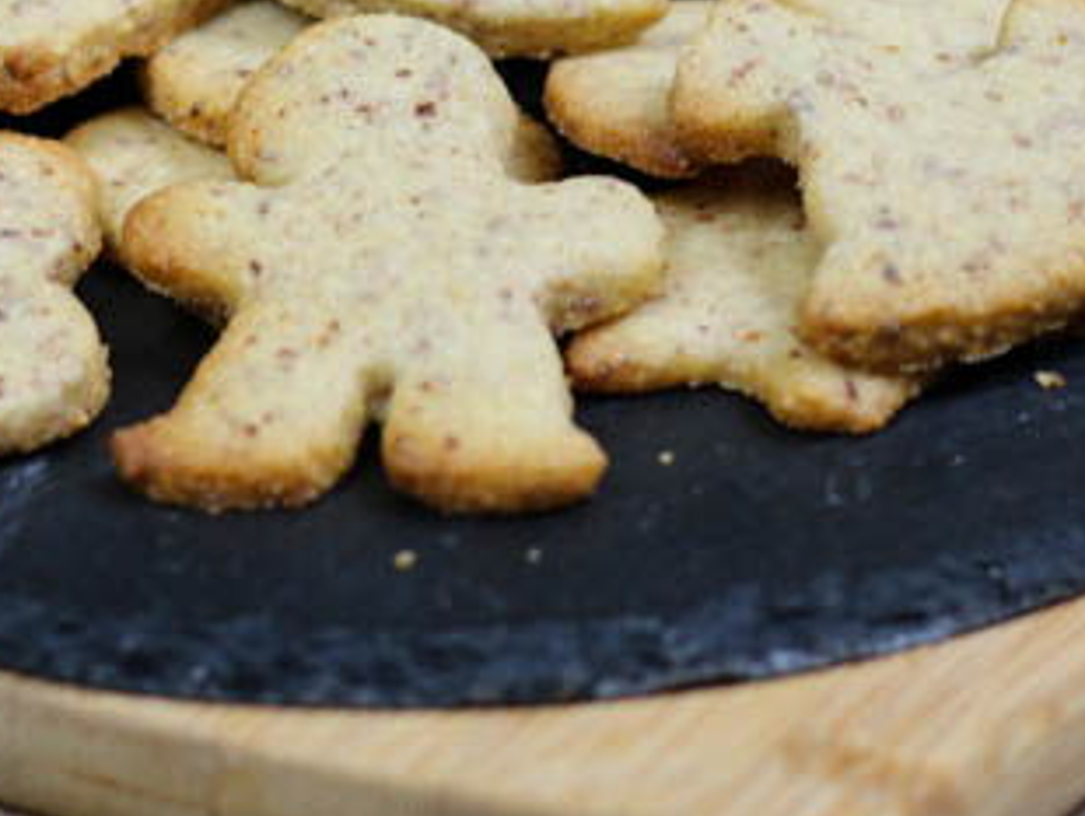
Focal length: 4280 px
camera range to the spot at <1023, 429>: 496 millimeters
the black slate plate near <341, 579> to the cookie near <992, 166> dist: 95 millimeters
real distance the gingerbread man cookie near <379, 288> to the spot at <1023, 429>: 76 millimeters
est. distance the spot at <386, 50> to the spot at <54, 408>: 65 millimeters
